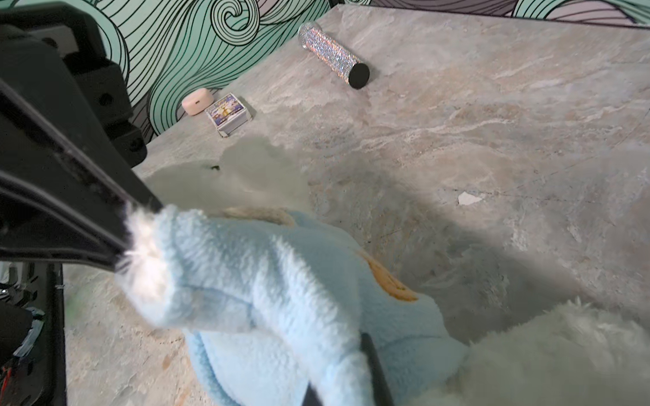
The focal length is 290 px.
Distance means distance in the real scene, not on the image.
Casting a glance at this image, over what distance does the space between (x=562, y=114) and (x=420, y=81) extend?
0.592ft

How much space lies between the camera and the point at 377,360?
68mm

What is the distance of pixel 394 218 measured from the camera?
291 millimetres

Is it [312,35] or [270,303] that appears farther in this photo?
[312,35]

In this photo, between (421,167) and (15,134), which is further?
(421,167)

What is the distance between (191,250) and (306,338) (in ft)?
0.113

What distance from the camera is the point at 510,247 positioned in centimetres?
23.4

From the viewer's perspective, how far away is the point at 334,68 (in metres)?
0.460

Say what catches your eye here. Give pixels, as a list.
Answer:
- teddy bear (570, 376)

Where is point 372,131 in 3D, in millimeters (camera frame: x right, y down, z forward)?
(65, -89, 378)

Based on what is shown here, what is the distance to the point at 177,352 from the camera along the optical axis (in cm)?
30.1

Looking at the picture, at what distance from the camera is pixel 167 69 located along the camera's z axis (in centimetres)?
60.2

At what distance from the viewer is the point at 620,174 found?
23.1 cm

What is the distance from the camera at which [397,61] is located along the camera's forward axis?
0.451 m

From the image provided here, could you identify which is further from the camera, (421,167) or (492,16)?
(492,16)

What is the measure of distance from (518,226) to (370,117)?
8.92 inches

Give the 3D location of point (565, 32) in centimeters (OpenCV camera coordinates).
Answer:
(32.0, -21.3, 35.0)

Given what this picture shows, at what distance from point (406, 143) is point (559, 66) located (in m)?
0.203
